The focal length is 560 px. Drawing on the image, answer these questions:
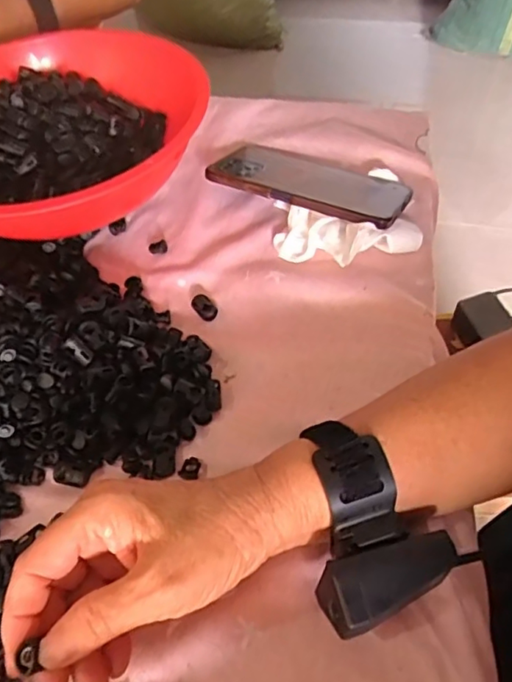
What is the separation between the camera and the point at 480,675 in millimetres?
285

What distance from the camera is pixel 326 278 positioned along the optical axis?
424mm

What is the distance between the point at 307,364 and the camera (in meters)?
0.38

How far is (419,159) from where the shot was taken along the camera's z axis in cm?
50.8

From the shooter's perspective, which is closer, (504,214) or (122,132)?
(122,132)

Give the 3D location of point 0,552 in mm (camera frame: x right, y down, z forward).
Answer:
(-145, 120, 317)

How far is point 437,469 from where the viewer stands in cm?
29.7

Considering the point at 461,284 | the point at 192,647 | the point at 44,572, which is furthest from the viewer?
the point at 461,284

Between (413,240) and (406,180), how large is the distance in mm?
75

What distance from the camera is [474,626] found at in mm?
300

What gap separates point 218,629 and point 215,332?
7.63 inches

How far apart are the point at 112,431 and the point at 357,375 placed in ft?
0.54

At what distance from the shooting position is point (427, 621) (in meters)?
0.29

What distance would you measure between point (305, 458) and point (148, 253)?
0.784 feet

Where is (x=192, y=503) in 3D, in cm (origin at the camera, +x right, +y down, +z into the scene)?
(-3.0, 7.6, 26.3)

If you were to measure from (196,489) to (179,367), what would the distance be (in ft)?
0.39

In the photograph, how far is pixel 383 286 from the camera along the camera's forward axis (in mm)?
417

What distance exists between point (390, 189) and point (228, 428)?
25.1 cm

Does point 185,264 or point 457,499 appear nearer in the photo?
point 457,499

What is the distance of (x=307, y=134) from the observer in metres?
0.53

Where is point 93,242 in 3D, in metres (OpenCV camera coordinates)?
(-0.135, -0.082, 0.467)

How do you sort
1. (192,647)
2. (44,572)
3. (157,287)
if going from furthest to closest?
(157,287) → (192,647) → (44,572)

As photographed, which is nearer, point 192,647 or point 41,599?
point 41,599
